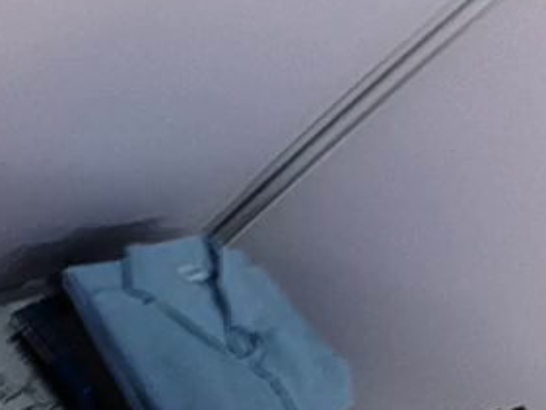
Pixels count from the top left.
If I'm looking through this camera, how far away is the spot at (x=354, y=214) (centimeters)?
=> 80.0cm.
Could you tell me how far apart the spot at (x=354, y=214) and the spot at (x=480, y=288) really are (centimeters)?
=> 17.6cm.
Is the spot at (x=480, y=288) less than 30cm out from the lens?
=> Nope.
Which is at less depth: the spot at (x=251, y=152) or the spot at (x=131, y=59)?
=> The spot at (x=131, y=59).
